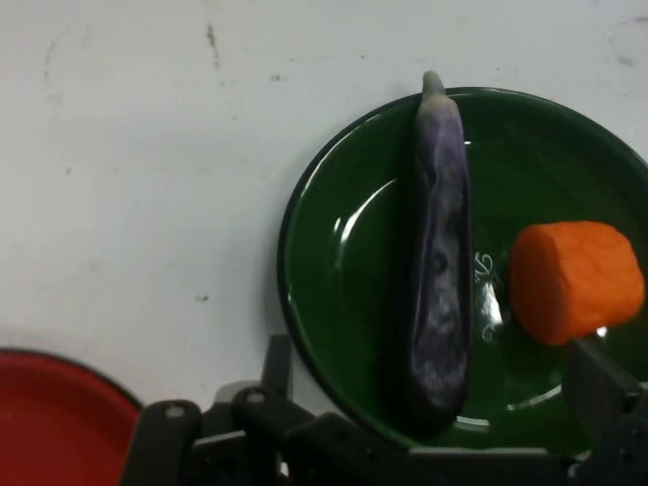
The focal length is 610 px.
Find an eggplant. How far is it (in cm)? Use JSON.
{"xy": [440, 263], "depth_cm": 31.3}
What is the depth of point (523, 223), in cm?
36.7
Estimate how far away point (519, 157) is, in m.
0.378
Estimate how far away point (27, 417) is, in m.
0.314
